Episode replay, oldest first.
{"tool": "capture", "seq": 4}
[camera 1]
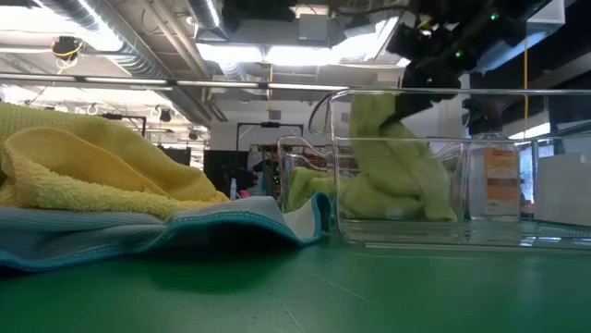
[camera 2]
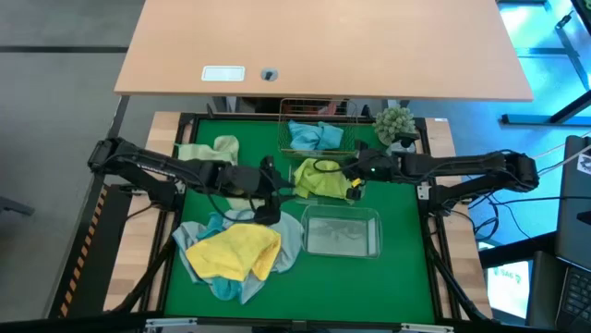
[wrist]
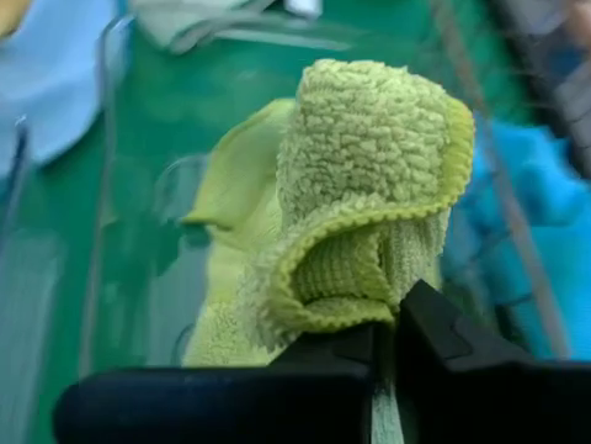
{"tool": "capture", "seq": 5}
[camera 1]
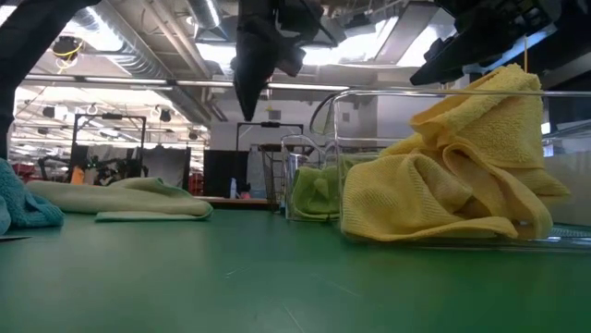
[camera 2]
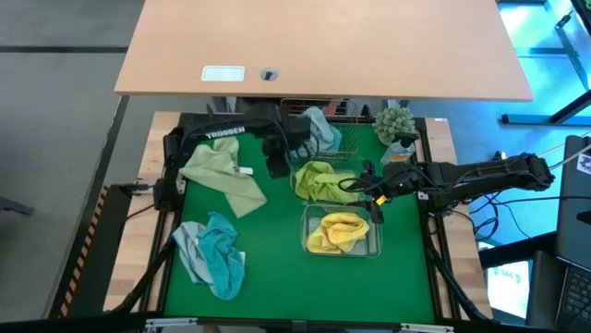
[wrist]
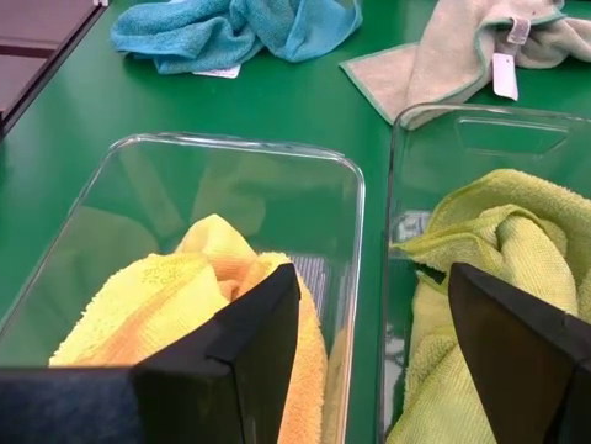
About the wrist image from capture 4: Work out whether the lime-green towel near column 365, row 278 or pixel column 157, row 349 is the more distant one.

pixel column 157, row 349

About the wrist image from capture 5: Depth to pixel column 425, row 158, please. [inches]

12.0

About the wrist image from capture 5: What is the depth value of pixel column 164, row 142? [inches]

10.3

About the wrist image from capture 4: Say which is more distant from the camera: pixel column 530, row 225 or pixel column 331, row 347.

pixel column 530, row 225

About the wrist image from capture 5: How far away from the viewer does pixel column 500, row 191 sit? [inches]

10.7

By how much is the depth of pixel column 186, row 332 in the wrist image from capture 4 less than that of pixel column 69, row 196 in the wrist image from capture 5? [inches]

5.5

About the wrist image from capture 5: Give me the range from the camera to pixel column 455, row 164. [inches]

12.0

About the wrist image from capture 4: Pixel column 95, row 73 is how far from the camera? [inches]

10.7

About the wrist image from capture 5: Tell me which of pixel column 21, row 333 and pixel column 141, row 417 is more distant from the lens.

pixel column 21, row 333

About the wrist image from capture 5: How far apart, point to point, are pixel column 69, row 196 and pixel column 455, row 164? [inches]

13.3

